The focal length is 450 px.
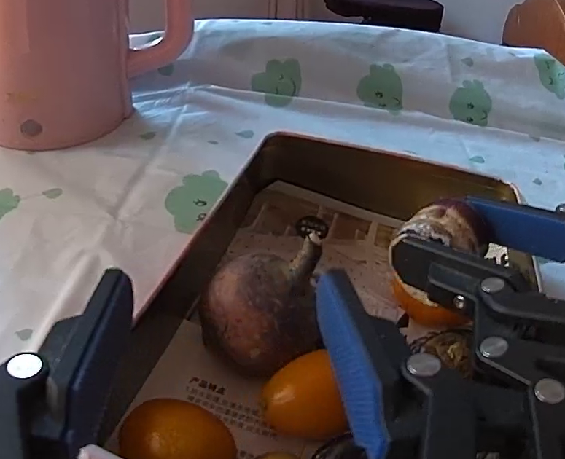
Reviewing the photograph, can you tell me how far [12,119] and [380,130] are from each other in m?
0.29

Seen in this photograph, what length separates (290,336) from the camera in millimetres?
158

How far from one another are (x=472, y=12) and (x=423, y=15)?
0.57 m

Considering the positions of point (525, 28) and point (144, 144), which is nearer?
point (144, 144)

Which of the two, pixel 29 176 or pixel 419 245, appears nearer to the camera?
pixel 419 245

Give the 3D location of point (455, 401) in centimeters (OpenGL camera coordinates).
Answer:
(3.3, -3.3, -7.5)

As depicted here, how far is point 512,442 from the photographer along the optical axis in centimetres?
7.4

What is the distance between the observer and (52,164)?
0.934 feet

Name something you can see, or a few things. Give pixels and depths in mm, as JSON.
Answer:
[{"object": "stem", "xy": [307, 256], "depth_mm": 163}, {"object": "pink kettle", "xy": [62, 12], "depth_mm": 257}, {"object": "dark stool", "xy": [383, 8], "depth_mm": 1807}, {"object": "metal tray", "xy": [237, 194], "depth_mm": 219}]

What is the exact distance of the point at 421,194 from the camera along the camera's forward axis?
251mm

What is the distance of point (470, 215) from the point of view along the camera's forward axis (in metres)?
0.16

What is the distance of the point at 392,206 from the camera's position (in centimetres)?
26.2

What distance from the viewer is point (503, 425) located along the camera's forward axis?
7.4cm

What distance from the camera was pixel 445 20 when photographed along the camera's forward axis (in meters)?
2.21

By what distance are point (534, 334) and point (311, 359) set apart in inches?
2.94

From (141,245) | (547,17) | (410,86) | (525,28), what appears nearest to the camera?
(141,245)

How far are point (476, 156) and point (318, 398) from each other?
10.73 inches

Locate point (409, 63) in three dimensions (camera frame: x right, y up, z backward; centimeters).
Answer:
(12.5, 15.4, -39.2)
